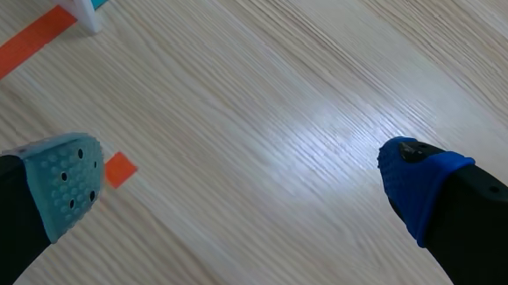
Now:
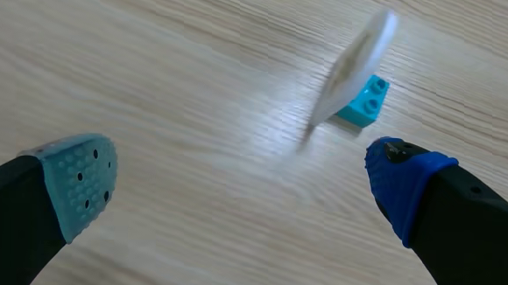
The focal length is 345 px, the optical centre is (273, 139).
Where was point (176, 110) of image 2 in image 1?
[262, 123]
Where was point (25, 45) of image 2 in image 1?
[161, 29]
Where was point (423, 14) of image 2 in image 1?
[498, 111]
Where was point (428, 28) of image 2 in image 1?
[499, 125]
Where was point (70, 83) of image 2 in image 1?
[186, 71]
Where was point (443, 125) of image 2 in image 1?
hidden
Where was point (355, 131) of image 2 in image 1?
hidden
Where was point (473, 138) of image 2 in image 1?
out of view
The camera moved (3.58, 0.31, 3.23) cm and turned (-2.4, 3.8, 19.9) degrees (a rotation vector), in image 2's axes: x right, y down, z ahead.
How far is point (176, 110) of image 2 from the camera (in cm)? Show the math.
Match in image 1: (262, 123)
Lens distortion: small
With the camera's turn undone = (262, 123) rotated by (2.4, -3.8, -19.9) degrees = (232, 117)
Disparity in x = 232 - 176 = 56 px
Pixels from centre = 232 - 273 = -41 px
Depth = (focal length · move right - pixels from centre · move ahead) / disparity = (345 · 3.58 - (-41) · 3.23) / 56 = (1235.1 - (-132.43)) / 56 = 1367.53 / 56 = 24.4 cm
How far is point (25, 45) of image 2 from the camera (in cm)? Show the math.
Match in image 1: (161, 29)
Lens distortion: small
With the camera's turn undone = (161, 29) rotated by (2.4, -3.8, -19.9) degrees = (99, 61)
Disparity in x = 99 - 25 = 74 px
Pixels from centre = 99 - 273 = -174 px
Depth = (focal length · move right - pixels from centre · move ahead) / disparity = (345 · 3.58 - (-174) · 3.23) / 74 = (1235.1 - (-562.02)) / 74 = 1797.12 / 74 = 24.3 cm
